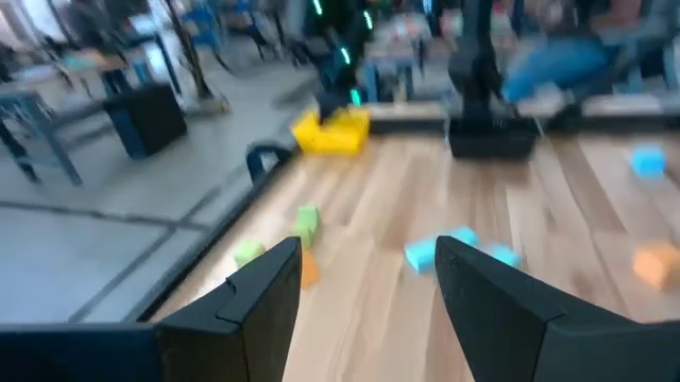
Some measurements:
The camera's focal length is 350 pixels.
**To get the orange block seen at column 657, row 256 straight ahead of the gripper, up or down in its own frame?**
down

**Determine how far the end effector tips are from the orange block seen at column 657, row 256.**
39.4 cm

